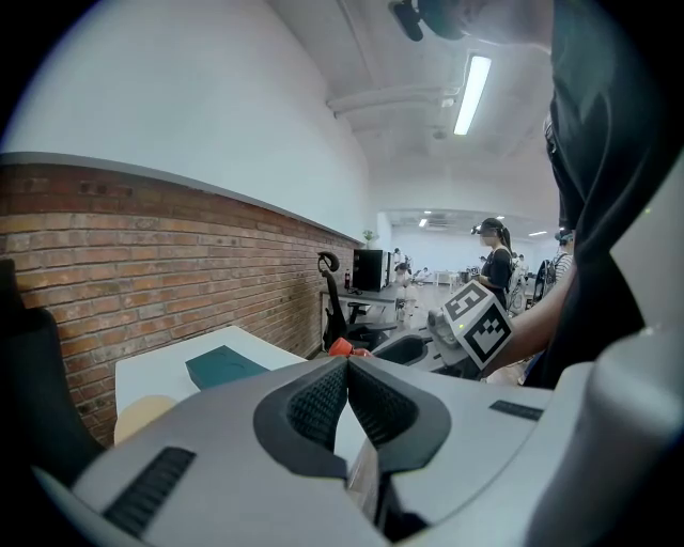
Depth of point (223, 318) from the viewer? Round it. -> Approx. 76 centimetres.
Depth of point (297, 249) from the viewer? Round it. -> Approx. 136 centimetres.
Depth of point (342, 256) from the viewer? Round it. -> Approx. 231 centimetres.
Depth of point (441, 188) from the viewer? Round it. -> Approx. 251 centimetres.
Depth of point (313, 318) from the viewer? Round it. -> Approx. 170 centimetres.
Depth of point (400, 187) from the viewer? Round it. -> Approx. 275 centimetres.
